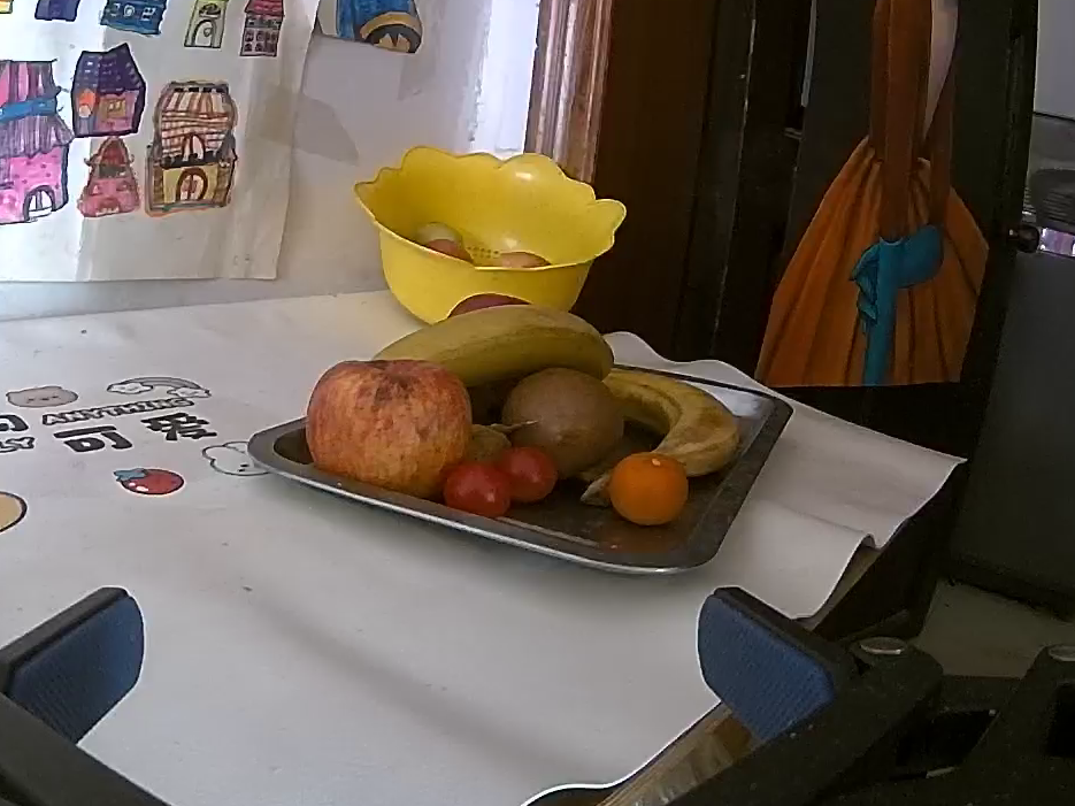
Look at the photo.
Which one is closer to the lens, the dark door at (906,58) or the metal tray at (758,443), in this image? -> the metal tray
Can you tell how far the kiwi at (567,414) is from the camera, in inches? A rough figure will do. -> 15 in
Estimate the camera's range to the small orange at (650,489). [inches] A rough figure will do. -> 14 in
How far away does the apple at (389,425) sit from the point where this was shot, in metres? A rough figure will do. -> 0.33 m
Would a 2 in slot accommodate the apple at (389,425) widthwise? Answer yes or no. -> no
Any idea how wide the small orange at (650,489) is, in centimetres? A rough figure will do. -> 4 cm
